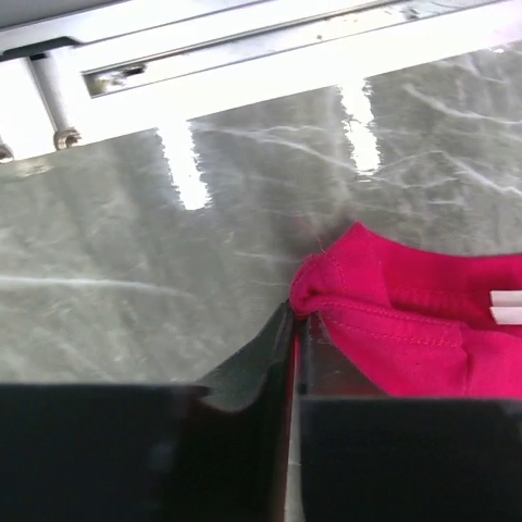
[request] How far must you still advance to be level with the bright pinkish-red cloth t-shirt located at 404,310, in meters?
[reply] 0.016 m
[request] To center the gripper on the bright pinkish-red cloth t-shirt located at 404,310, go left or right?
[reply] right
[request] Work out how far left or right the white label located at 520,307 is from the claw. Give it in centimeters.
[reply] right 9.2 cm
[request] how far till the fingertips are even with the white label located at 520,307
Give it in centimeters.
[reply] 2.0 cm
